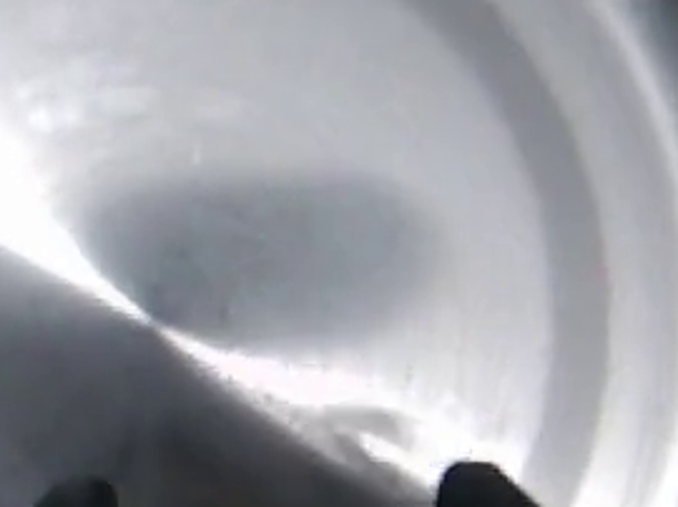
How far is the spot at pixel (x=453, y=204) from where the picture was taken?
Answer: 16.0 centimeters
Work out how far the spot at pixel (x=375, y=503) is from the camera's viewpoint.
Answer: 15.8 centimeters
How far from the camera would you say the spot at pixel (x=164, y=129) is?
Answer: 15.5 centimeters
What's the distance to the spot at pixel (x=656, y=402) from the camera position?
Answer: 15.9 centimeters
